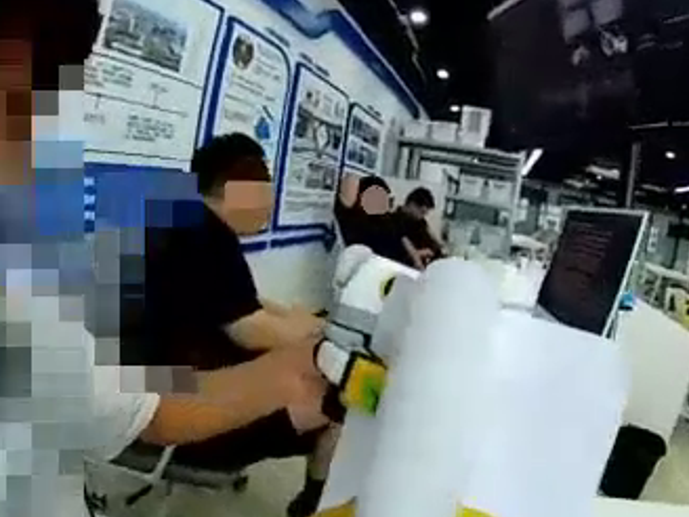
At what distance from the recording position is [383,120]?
451.6 centimetres

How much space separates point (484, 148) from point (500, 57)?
3.876 metres

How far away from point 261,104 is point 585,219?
1.991 metres

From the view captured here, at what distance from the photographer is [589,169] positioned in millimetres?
4151

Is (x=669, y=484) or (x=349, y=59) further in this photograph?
(x=349, y=59)

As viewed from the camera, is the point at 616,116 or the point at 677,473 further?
the point at 677,473

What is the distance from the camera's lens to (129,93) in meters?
1.445

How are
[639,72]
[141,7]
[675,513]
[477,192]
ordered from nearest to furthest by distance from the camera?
[675,513] < [639,72] < [141,7] < [477,192]

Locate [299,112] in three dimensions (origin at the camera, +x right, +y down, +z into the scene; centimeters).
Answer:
(-30.9, -95.7, 278.1)

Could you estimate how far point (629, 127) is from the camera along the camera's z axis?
56.3cm

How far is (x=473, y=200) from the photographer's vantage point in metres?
4.723

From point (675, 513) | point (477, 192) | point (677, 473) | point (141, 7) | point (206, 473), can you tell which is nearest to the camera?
point (675, 513)

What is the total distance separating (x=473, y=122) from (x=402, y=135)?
89.3 cm

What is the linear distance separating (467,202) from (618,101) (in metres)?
4.312

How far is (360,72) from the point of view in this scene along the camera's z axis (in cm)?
364.3

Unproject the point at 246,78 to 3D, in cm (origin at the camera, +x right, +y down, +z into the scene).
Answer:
(-52.7, -94.5, 215.4)

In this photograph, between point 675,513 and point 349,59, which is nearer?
point 675,513

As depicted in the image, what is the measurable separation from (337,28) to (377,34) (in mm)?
824

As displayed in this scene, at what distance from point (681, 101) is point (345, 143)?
3.320 metres

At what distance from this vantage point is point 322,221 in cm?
346.6

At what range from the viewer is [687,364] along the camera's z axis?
4.830 ft

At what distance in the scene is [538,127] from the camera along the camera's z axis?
2.621 ft

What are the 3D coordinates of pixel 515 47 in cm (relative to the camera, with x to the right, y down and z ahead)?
(34.8, -46.0, 81.5)
